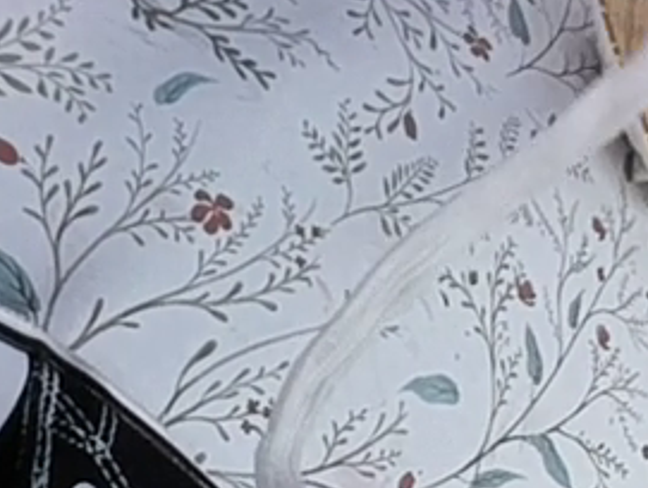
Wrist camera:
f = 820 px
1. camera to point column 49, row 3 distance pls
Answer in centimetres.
21.2
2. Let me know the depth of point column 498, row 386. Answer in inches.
11.2
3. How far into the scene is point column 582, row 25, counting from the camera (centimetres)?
43.9
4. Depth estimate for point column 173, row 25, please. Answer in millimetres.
240
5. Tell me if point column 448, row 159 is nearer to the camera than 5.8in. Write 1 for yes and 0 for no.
0
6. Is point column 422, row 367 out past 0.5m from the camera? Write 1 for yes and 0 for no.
0
